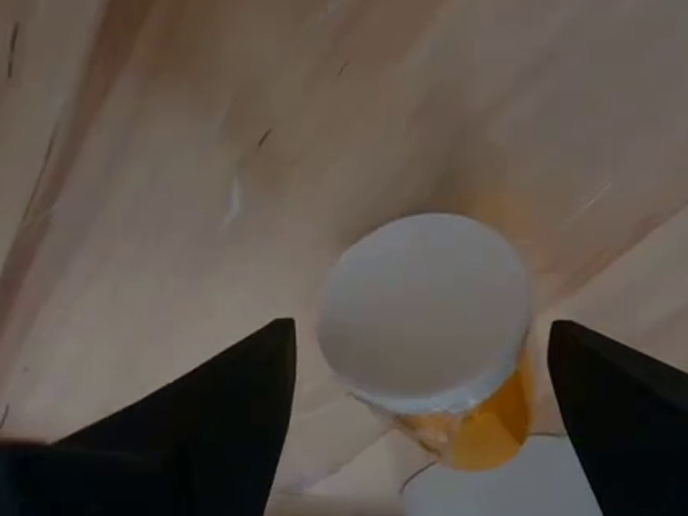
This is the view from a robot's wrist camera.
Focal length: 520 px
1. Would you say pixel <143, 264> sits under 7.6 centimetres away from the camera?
no
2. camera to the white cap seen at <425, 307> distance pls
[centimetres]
10.2 centimetres
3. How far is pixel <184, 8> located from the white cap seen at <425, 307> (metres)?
0.067 metres
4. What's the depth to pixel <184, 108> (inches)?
3.8 inches
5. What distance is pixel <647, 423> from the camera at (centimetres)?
7.1 centimetres
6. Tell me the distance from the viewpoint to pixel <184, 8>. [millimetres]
85 millimetres
